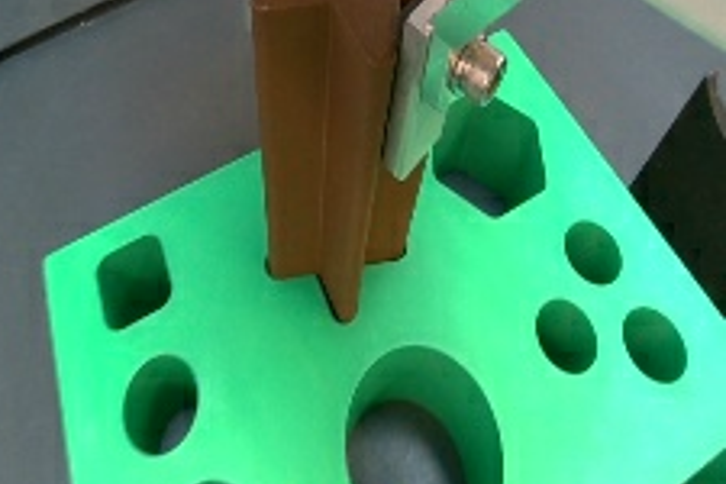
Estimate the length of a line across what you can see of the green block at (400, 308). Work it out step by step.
True size ≈ 25.1 cm
Endpoints: (50, 308), (711, 308)
Size in the image = 711 - 50 = 661 px
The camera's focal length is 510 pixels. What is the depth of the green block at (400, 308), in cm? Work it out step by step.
Distance from the camera = focal length * true size / size in the image = 510 * 25.1 / 661 = 19.4 cm
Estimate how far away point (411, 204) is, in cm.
17.5
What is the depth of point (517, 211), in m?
0.208
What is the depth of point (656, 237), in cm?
20.2
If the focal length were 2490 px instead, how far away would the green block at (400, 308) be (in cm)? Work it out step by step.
Distance from the camera = focal length * true size / size in the image = 2490 * 25.1 / 661 = 94.6 cm
